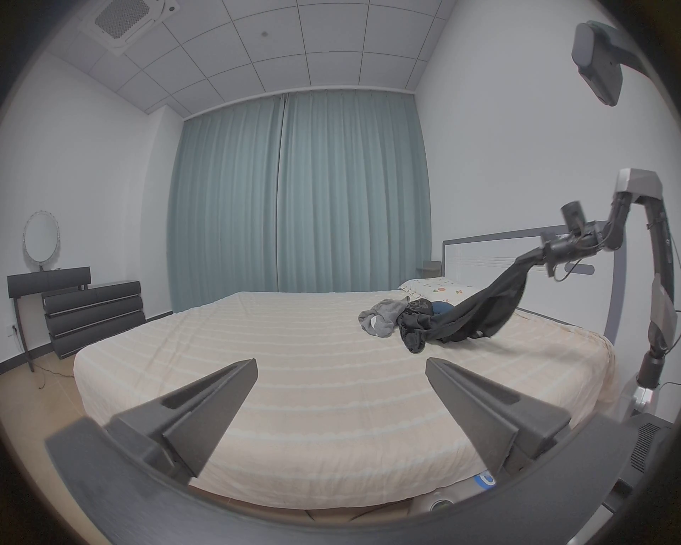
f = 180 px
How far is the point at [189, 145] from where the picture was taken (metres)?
1.79
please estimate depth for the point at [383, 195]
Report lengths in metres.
1.87
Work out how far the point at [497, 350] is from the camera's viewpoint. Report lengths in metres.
0.47
